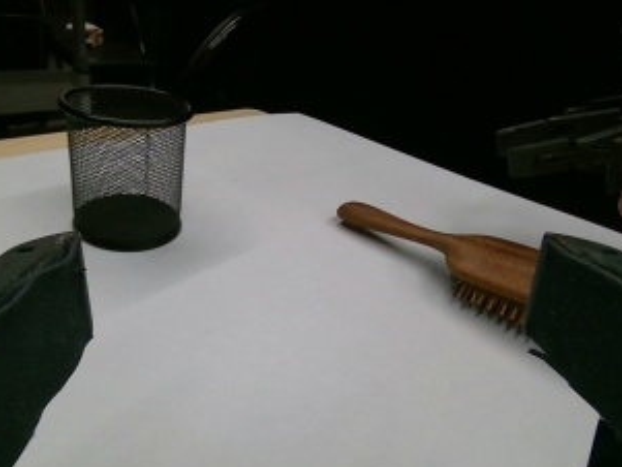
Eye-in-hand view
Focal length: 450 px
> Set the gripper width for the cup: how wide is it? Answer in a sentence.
The width of the cup is 2.9 inches.
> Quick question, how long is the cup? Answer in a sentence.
The object referred to as the cup is roughly 5.0 inches long.
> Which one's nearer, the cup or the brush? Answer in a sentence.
Of the cup and the brush, nearest the camera position is the cup.
